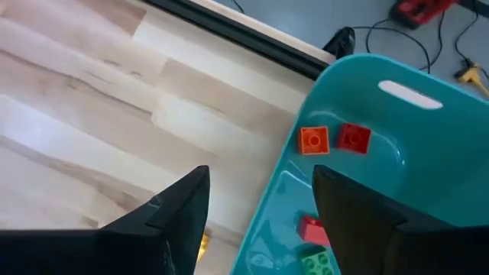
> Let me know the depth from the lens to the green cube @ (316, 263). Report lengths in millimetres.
289
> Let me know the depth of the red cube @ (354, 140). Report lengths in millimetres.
298
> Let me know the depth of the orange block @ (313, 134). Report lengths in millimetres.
298
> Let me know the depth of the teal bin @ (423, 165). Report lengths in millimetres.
288
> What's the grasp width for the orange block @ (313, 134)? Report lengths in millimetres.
36
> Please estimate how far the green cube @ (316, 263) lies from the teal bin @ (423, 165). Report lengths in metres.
0.169
